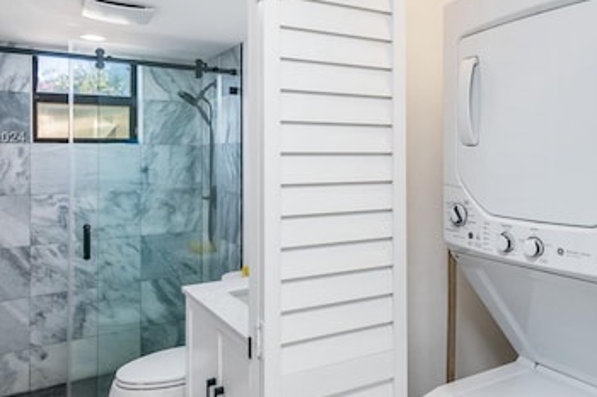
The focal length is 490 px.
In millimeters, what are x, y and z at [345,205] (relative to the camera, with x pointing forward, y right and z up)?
(1283, 129, -13)

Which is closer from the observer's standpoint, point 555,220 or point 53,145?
point 555,220

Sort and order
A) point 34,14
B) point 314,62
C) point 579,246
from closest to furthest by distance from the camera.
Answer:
point 579,246, point 314,62, point 34,14

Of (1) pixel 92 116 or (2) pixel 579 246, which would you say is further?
(1) pixel 92 116

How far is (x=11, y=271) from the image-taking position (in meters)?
3.45

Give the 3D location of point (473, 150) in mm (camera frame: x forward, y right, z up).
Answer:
(1286, 484, 133)

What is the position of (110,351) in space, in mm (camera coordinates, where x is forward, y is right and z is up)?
(3315, -1138, -923)

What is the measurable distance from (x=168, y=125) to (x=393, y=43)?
7.38 feet

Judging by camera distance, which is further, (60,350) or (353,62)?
(60,350)

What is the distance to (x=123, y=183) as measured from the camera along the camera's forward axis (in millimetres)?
3224

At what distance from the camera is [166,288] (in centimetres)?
341

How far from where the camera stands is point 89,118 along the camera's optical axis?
3.09 m

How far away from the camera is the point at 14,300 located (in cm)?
347

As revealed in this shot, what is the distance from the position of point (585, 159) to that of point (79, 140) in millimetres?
2863

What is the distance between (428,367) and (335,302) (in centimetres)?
60

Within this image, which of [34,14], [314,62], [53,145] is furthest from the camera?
[53,145]

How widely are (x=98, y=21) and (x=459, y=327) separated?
8.07ft

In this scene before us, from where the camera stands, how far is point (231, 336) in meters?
1.77

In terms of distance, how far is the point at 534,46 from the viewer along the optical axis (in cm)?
108

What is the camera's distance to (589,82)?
38.4 inches

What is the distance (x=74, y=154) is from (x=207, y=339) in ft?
5.36

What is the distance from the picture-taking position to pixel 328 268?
1.28m

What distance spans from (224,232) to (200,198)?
293 mm
